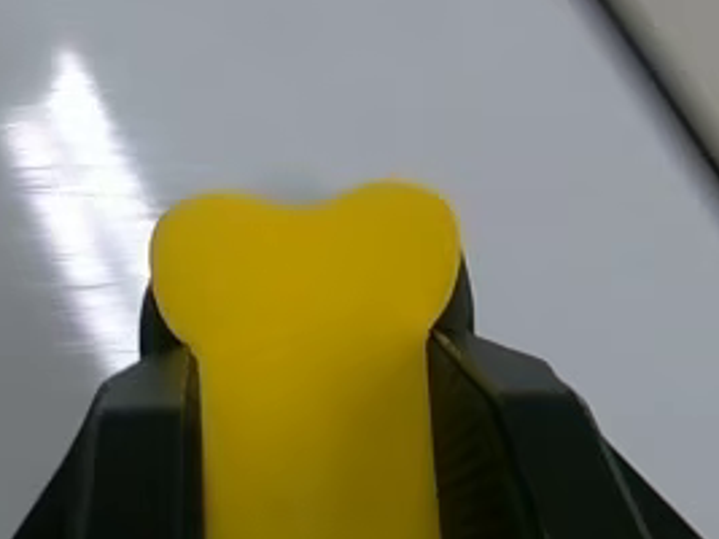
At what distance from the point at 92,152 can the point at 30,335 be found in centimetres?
2.6

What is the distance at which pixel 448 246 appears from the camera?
0.107 meters

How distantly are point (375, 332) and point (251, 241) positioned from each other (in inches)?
0.59

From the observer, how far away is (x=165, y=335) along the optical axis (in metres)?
0.099

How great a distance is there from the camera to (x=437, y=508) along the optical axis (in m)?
0.093

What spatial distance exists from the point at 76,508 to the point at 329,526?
2.8 centimetres

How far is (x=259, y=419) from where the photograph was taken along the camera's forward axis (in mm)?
94

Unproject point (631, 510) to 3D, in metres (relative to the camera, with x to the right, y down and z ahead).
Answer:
(0.018, 0.016, 0.072)

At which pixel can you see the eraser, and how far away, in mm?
(311, 451), 93 mm

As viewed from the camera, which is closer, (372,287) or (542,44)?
(372,287)

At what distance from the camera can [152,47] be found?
141mm

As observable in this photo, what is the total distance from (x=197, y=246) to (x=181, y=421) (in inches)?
1.20

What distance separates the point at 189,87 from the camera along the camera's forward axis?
140 millimetres

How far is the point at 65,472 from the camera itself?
0.072 m

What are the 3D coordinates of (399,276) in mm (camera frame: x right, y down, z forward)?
(4, 1, 104)

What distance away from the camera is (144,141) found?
13.6 cm

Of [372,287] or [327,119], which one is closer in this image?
[372,287]
